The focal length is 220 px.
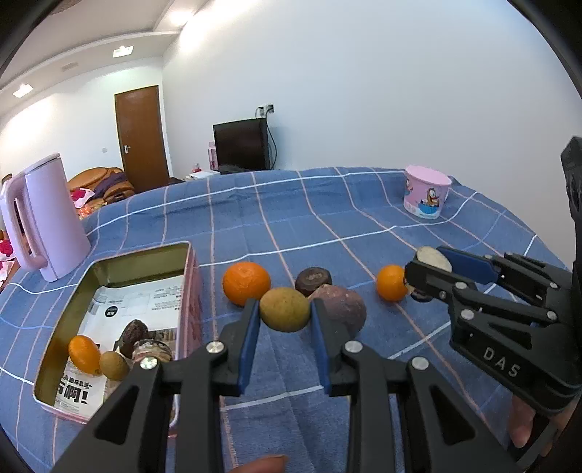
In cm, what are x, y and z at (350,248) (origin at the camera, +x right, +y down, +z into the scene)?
(8.8, -0.1, 29.0)

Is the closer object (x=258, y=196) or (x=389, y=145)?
(x=258, y=196)

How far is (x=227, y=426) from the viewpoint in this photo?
11.1cm

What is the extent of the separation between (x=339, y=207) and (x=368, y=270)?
0.186 m

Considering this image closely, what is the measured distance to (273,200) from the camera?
397 mm

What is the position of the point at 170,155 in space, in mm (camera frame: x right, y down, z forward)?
(-2162, -1771, 3541)

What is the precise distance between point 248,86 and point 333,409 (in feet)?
6.745

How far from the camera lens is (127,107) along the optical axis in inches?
101.44

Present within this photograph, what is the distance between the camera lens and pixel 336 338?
3.28 inches

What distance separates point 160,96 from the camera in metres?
2.940

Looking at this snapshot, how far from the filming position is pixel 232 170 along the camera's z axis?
1884 millimetres

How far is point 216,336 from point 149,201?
0.323m

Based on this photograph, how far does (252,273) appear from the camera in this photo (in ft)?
0.671

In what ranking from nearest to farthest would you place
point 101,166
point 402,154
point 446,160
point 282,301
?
point 282,301
point 446,160
point 402,154
point 101,166

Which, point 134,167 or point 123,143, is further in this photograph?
point 134,167

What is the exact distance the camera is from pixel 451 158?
2.484 feet

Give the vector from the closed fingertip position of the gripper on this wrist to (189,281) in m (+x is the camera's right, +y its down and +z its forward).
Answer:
(-0.086, -0.006, 0.057)

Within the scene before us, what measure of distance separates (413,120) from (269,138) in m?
1.088

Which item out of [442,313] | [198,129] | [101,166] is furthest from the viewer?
[101,166]

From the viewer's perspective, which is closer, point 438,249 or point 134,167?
point 438,249

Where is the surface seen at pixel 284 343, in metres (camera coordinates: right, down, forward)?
(0.000, 0.078, 0.172)

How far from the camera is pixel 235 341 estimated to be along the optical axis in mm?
81

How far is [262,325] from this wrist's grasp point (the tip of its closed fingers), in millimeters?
70

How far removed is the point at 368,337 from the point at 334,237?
17.2 cm

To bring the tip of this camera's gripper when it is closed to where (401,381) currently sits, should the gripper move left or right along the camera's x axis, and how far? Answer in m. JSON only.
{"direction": "right", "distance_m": 0.041}

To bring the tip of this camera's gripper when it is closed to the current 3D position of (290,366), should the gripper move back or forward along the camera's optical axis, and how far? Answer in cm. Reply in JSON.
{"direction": "forward", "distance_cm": 2.2}

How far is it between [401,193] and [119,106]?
442.6 centimetres
